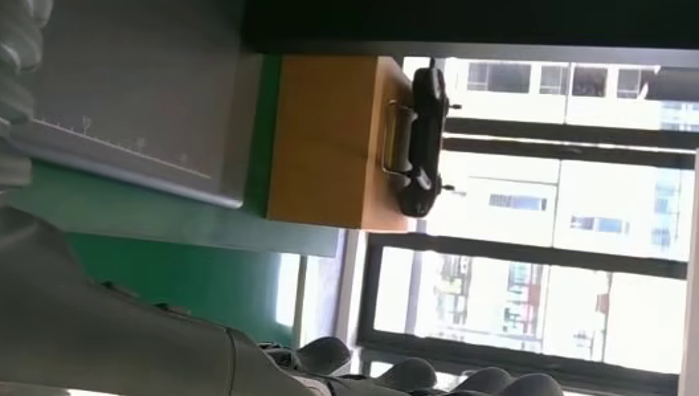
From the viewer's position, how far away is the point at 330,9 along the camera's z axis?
51.5 cm

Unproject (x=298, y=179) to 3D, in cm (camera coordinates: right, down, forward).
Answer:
(-5.7, -2.1, 68.2)

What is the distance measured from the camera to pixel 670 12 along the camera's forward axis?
0.412 m

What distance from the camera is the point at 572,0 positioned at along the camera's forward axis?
0.440m

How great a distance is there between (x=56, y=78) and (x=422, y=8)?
281mm

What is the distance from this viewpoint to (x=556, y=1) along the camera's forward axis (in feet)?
1.459

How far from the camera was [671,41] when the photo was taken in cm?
41.0

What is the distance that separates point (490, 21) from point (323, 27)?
147 mm

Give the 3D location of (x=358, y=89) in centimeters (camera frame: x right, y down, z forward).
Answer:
(1.2, -12.4, 66.4)

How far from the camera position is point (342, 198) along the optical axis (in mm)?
663

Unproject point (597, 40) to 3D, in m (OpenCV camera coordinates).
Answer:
(0.194, -0.123, 0.431)

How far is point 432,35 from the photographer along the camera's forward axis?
0.480 m

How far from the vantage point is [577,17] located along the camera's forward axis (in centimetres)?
43.8

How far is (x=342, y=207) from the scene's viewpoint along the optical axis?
2.174 ft
